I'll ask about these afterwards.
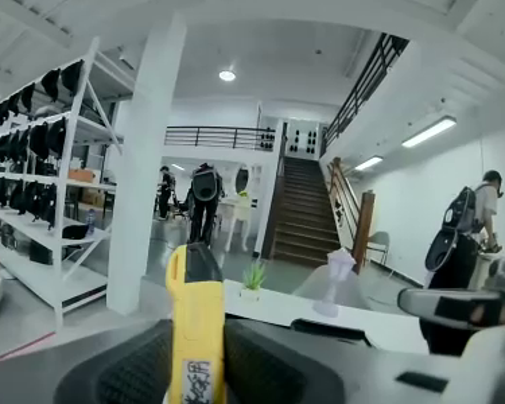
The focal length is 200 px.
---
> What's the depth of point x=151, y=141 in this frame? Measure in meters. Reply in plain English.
It's roughly 1.41 m from the lens.
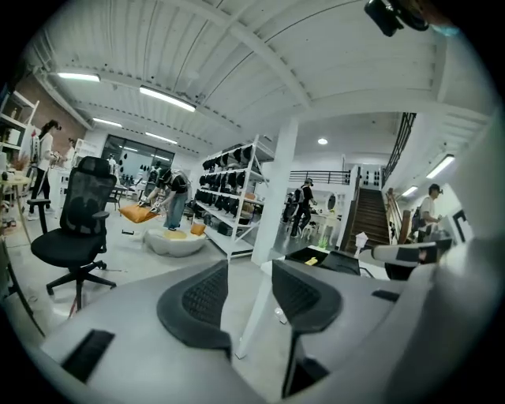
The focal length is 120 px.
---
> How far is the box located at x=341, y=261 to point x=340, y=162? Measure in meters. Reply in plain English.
Estimated: 8.27 m.
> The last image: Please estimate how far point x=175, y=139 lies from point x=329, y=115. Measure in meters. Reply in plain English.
Estimated: 5.12 m.
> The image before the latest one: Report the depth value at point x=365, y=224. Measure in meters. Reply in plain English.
3.06 m from the camera.
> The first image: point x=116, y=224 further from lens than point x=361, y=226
no
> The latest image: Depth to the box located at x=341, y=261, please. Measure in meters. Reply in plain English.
The box located at x=341, y=261 sits about 0.39 m away.
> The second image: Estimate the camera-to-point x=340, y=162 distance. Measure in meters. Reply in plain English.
Close to 6.17 m.
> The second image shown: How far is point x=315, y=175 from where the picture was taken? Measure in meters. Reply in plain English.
7.09 m or so.
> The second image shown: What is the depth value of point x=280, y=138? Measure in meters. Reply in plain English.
It's roughly 1.97 m from the lens.
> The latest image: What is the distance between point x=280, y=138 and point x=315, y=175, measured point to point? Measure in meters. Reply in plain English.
My estimate is 6.33 m.
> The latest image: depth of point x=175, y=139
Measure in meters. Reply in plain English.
It's roughly 4.00 m from the lens.
